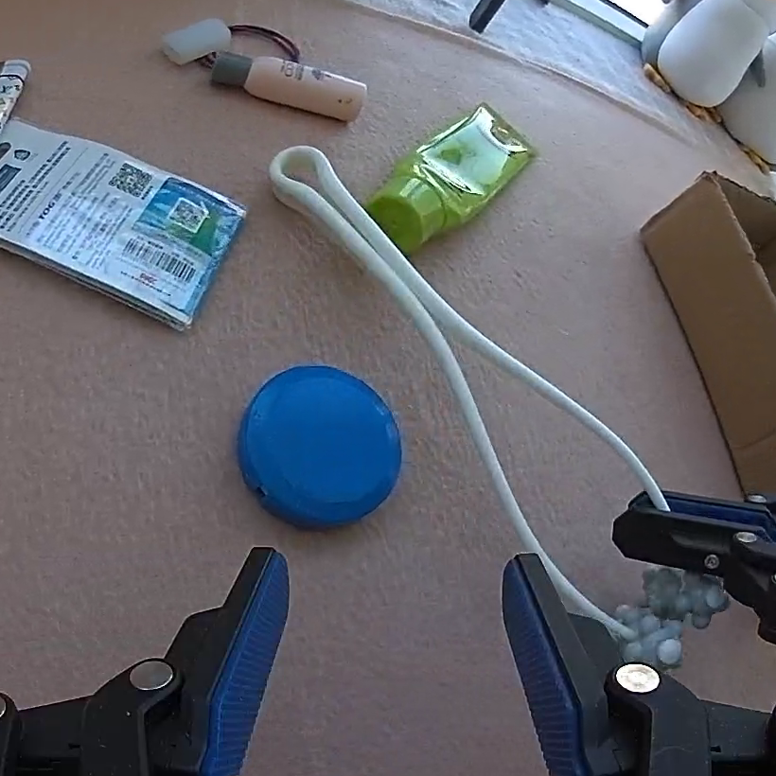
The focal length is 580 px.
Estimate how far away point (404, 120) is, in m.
0.274
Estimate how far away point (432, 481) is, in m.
0.198
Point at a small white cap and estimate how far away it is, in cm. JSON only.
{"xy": [206, 35], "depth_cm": 21.9}
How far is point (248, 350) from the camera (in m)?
0.186
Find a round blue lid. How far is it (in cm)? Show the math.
Location: (317, 441)
Edge pixels: (301, 367), (336, 525)
Size in the image = √((336 − 301)² + (525 − 367)²) = 162 px
Physical size ≈ 4.9 cm
Distance from the camera = focal length × physical size ÷ size in the image = 580 × 4.9 ÷ 162 = 17.5 cm
